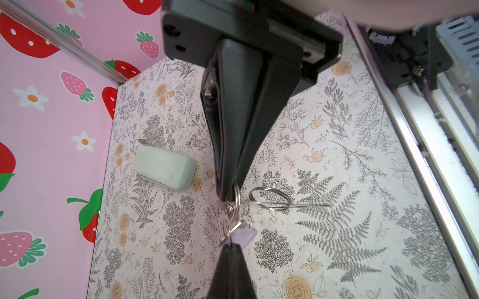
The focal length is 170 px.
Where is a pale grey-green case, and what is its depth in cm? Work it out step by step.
Pixel: (163, 168)
Edge pixels: (156, 182), (169, 150)
Size in pixels = sqrt((169 - 156)^2 + (182 - 150)^2) = 35 px
Real size: about 7.2 cm
Depth = focal length * real size / size in pixels = 170 * 7.2 / 35 = 35.0 cm
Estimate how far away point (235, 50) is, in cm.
7.8
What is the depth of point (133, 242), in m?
0.410
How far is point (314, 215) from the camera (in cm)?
26.2
